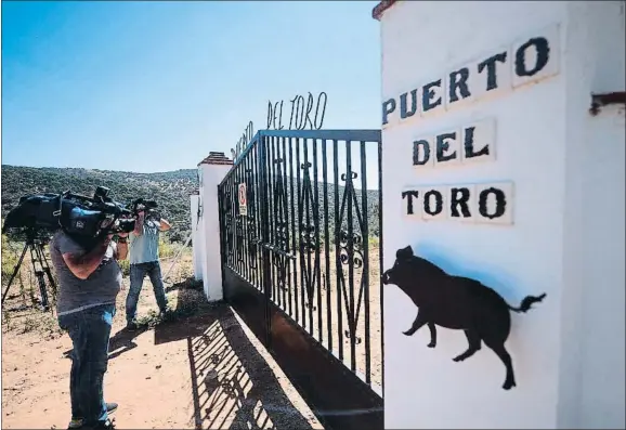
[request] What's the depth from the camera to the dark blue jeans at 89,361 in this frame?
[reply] Around 3.0 m.
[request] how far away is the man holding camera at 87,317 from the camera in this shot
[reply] Depth: 3.0 m.
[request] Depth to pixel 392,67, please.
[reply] Approximately 1.8 m.
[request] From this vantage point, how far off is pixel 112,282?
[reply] Approximately 3.2 m.
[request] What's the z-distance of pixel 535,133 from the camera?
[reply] Roughly 1.4 m from the viewpoint.
